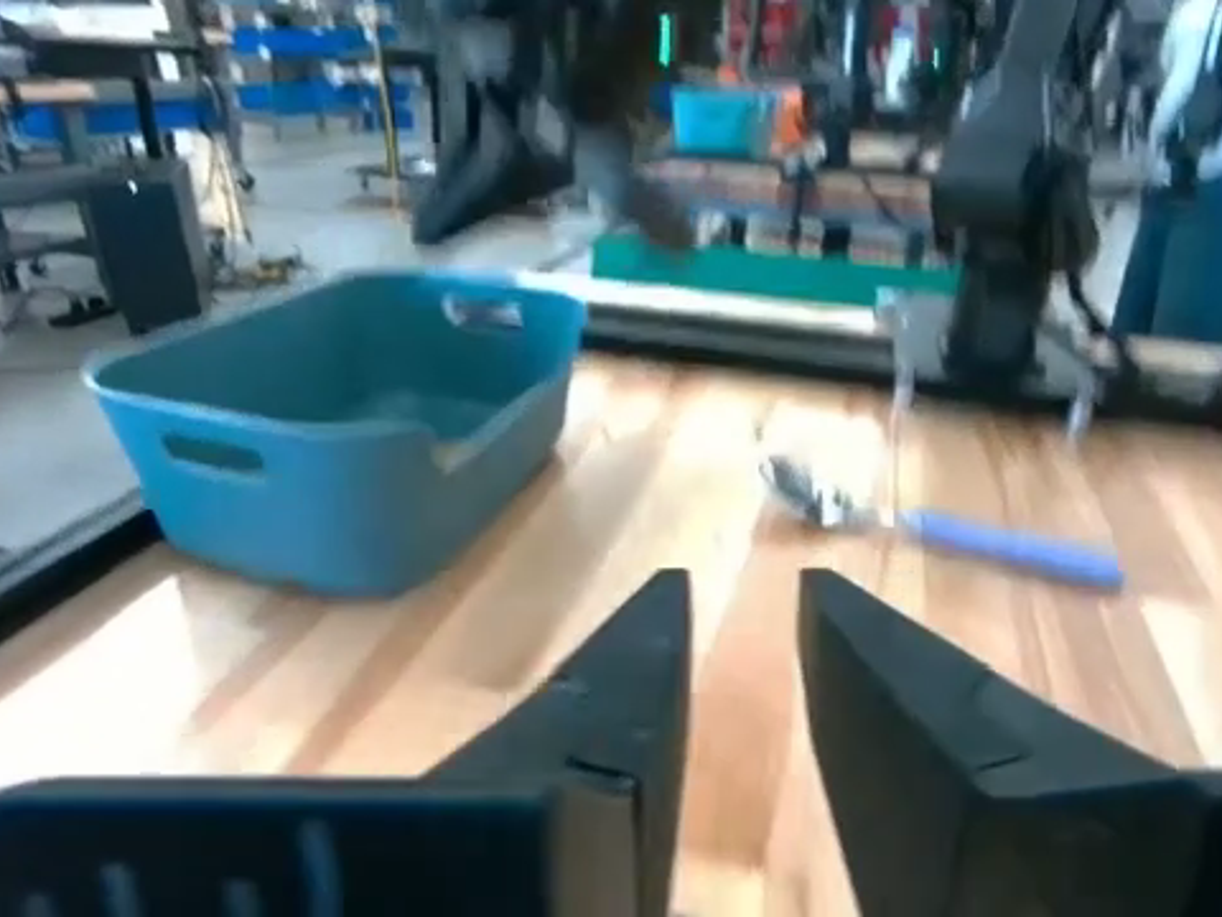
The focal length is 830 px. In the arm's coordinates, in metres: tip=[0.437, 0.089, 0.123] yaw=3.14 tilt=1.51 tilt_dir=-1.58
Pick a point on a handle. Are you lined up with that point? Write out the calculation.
Handle: at (1067, 561)
Going straight down, the gripper lands: below the image
Gap right in the image ≈ 0.169 m
Gap up in the image ≈ 0.222 m
Image right, in the arm's axes = (cos(yaw), sin(yaw)) = (cos(3.14), sin(3.14)) = (-1.000, 0.002)
Image up, in the arm's axes = (-sin(yaw), cos(yaw)) = (-0.002, -1.000)
Move = gap right × image right + gap up × image up = 0.169 × (-1.000, 0.002) + 0.222 × (-0.002, -1.000) = (-0.169, -0.222) m
Goal = tip + move = (0.437, 0.089) + (-0.169, -0.222) = (0.268, -0.133) m
Distance to move = √((-0.169)² + (-0.222)²) = 0.279 m
Lined up (within 0.02 m)? 0.279 ≥ 0.02, so no
